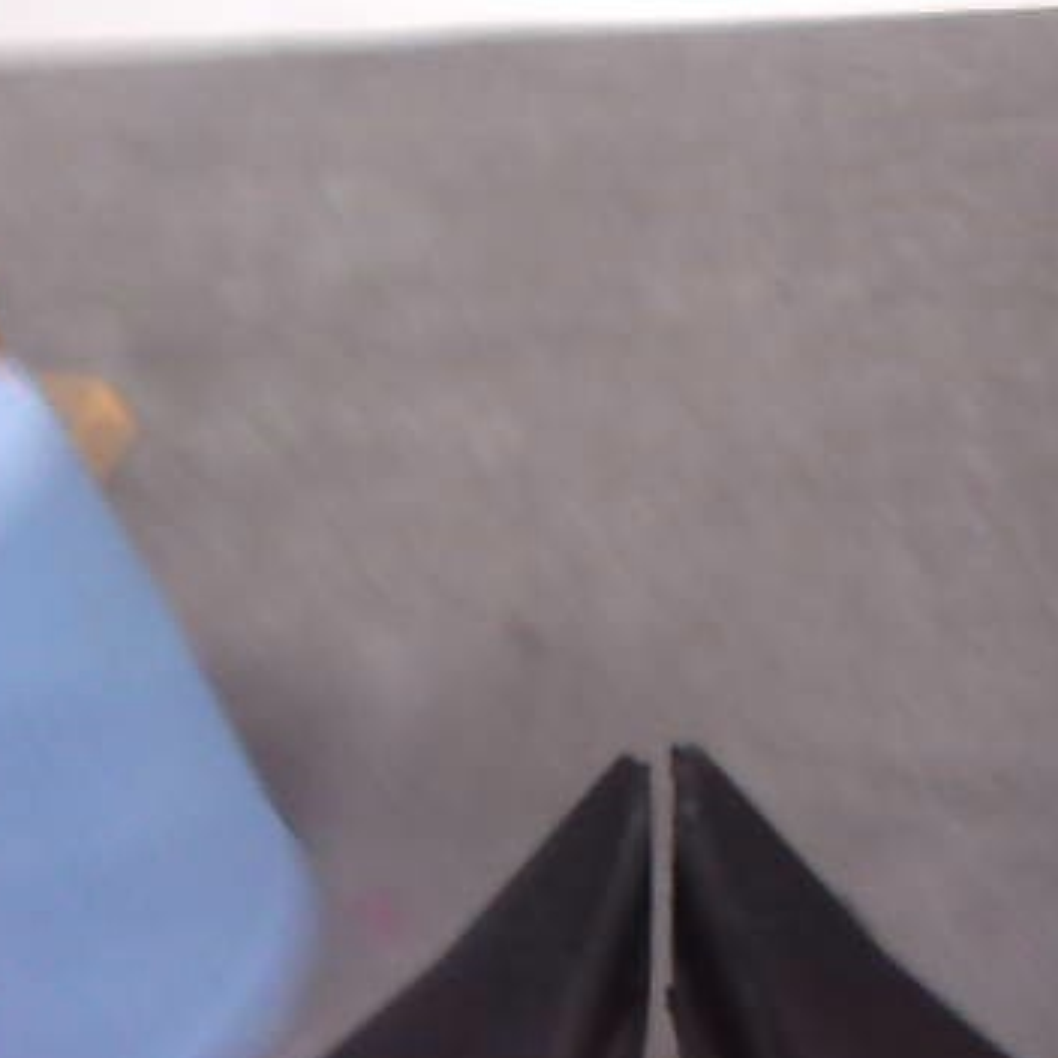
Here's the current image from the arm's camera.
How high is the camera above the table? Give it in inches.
8.3
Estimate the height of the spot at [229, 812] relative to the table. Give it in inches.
1.1
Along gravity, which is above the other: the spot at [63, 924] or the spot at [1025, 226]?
spot at [63, 924]
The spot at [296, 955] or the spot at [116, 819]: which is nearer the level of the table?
spot at [296, 955]
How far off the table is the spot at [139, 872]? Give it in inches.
1.4
